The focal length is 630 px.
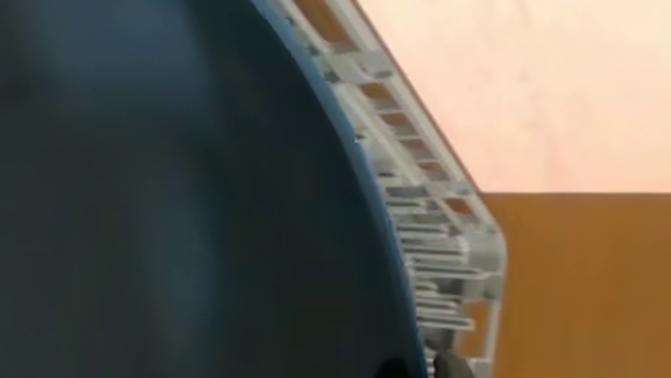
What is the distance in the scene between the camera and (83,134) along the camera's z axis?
0.126 metres

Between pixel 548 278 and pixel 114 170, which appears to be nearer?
pixel 114 170

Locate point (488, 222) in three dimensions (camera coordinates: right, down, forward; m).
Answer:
(0.163, 0.035, 0.647)

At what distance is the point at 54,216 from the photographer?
13.2cm

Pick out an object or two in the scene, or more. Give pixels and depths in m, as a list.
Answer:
- large blue plate (33, 182): 0.131 m

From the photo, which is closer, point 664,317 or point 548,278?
point 664,317

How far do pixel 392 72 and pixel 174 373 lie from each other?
0.344m

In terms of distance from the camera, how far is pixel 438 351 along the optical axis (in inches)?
25.23

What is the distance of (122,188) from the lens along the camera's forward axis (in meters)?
0.127

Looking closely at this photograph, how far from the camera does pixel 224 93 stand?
0.111m

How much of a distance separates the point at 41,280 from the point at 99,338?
17 mm

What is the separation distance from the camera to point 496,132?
0.752 meters

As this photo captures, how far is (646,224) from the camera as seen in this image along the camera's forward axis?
2.546ft

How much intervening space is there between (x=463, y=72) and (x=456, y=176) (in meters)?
0.150

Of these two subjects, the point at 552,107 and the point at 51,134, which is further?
the point at 552,107

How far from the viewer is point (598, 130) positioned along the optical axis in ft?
2.295

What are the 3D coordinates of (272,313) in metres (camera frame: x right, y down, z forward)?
(-0.012, 0.024, 0.124)

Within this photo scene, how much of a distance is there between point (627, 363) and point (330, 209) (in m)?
0.727
